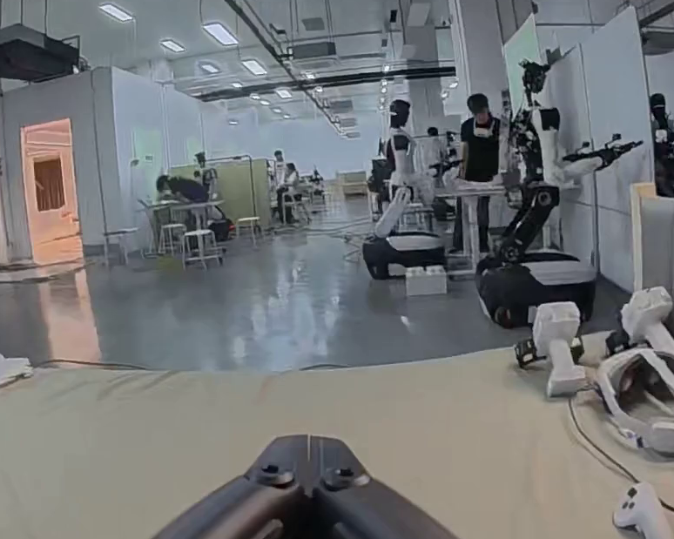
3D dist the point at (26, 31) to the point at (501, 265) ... 661.1 cm
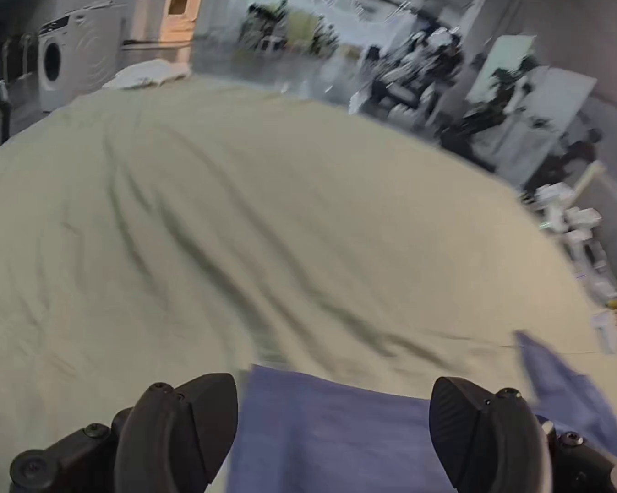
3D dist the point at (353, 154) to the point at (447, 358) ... 41.2 cm
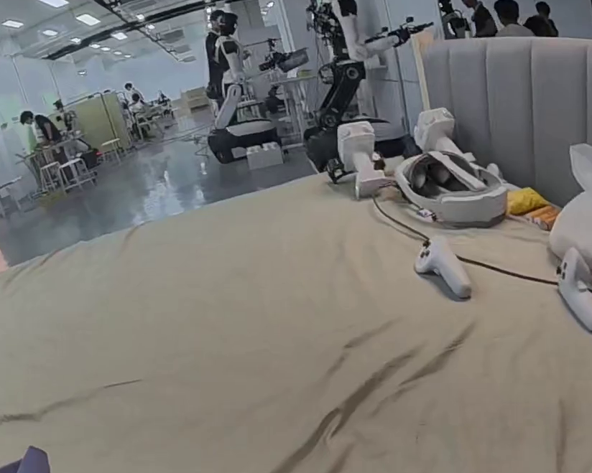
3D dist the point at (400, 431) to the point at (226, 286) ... 41.6 cm
